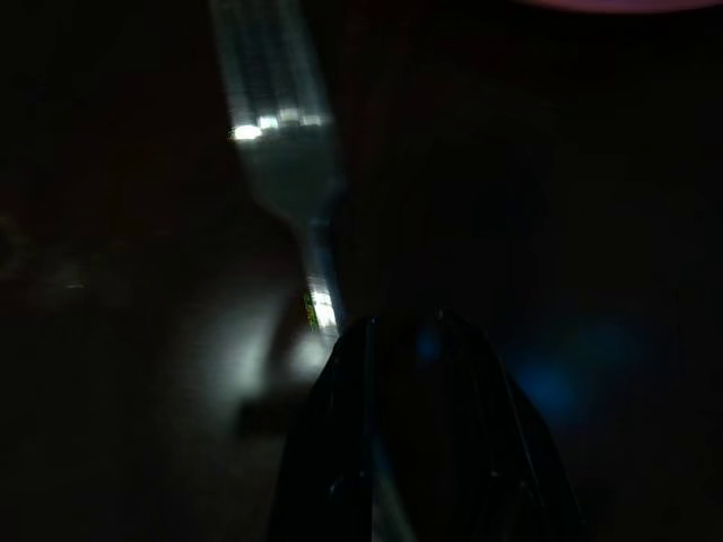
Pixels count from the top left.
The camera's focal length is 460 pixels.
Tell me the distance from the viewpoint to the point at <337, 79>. around 13.2 cm
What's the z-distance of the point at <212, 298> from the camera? around 11.9 cm
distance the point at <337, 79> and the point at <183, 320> around 8.0 cm
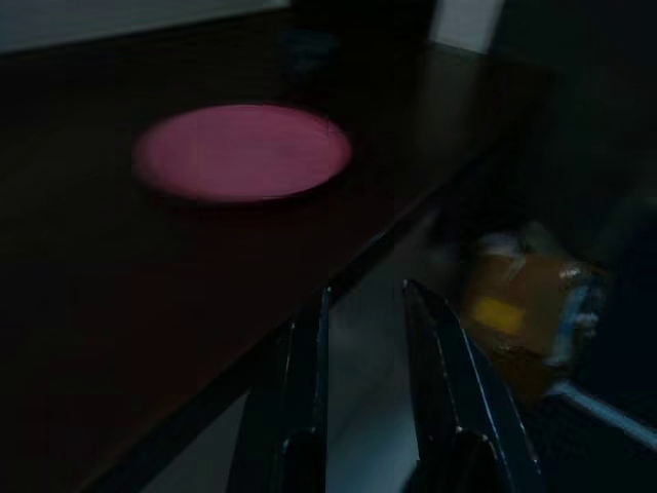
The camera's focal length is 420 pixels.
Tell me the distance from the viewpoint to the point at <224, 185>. around 37.8 cm
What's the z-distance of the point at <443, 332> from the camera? around 8.3 cm
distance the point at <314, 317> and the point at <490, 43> around 102.3 cm
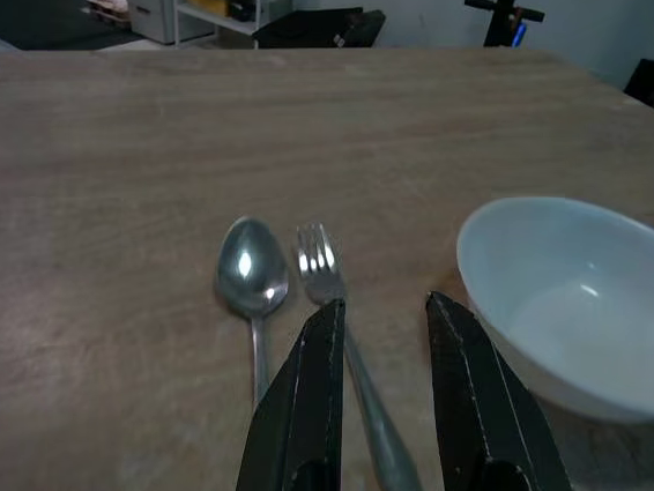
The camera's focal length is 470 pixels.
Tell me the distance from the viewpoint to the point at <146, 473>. around 17.9 cm
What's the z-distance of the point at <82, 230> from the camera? around 28.3 cm
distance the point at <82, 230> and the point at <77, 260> around 2.7 cm
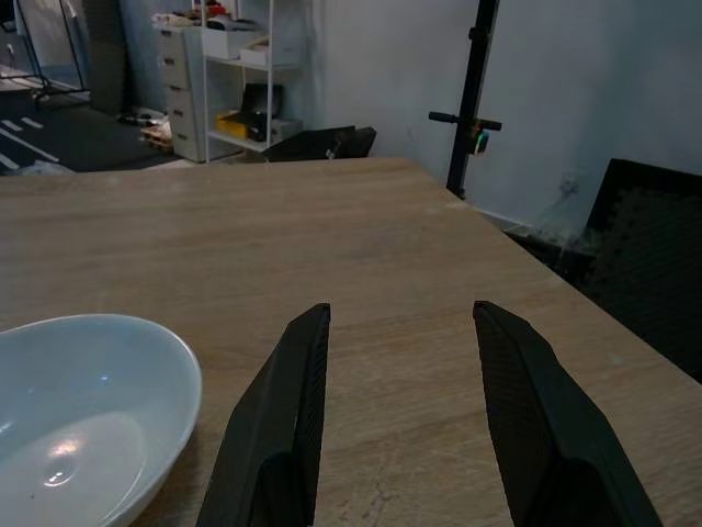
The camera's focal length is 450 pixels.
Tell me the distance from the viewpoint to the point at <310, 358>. around 8.2 cm
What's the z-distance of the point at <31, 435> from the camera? around 21.7 cm
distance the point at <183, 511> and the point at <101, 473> around 4.8 cm
